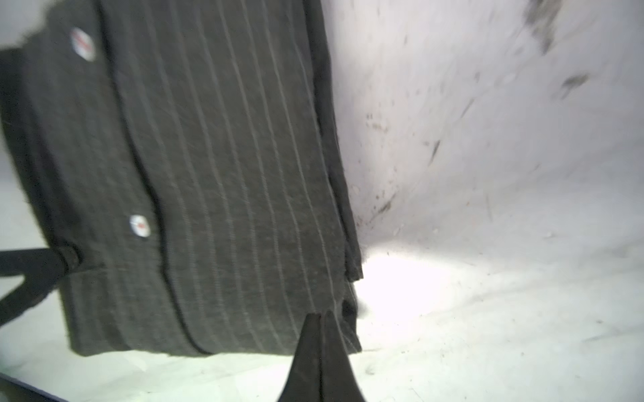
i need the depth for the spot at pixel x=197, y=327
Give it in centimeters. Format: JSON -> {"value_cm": 12.2}
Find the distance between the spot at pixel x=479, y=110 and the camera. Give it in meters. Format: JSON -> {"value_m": 0.113}
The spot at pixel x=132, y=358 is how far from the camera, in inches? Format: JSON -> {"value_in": 8.3}
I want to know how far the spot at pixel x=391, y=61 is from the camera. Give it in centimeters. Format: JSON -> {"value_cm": 11.9}
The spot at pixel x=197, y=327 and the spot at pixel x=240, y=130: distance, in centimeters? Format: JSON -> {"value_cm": 10.1}
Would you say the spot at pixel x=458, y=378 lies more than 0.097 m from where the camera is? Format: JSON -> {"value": true}
